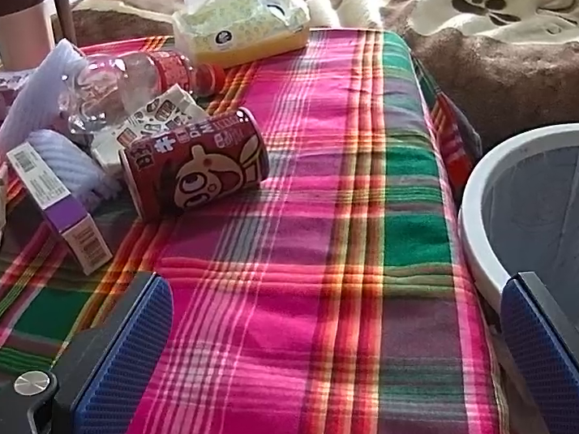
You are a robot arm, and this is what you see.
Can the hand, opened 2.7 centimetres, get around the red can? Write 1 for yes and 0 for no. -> 0
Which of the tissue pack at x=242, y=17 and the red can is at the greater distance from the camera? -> the tissue pack
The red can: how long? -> approx. 8.6 centimetres
